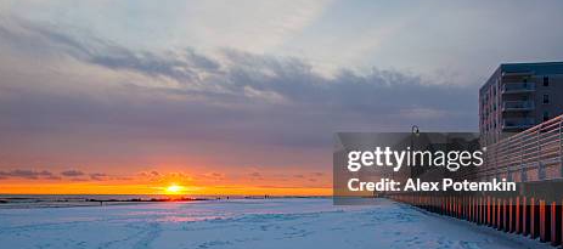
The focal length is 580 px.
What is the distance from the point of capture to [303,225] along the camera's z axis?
25.1 metres

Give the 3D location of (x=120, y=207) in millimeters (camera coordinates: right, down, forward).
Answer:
(-17467, 8994, 63274)

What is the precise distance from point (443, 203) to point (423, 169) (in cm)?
2375

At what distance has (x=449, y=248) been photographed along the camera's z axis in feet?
51.1

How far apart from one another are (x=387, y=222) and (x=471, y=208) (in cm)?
524

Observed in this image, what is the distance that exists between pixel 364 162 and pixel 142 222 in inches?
643

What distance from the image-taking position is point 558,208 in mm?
15957

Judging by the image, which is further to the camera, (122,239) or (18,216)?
(18,216)

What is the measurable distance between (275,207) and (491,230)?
120ft

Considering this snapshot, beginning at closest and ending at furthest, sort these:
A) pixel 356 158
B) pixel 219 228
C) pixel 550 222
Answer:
1. pixel 550 222
2. pixel 219 228
3. pixel 356 158

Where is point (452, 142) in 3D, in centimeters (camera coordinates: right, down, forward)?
(1170, 124, 4026)

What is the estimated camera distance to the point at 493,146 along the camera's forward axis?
26674 mm

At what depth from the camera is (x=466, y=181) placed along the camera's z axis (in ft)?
104

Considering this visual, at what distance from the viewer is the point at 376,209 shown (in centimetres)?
3863

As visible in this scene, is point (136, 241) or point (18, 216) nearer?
point (136, 241)

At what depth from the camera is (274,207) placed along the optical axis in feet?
190

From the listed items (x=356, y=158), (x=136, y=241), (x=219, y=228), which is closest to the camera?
(x=136, y=241)

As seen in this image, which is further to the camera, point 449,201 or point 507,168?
point 449,201

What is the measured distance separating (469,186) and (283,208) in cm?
2493

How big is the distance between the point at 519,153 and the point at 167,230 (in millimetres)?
14634

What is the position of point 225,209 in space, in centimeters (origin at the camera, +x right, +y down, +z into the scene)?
(-487, 739, 5076)

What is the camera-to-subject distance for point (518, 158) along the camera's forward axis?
2202cm

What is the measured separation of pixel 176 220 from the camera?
107 feet
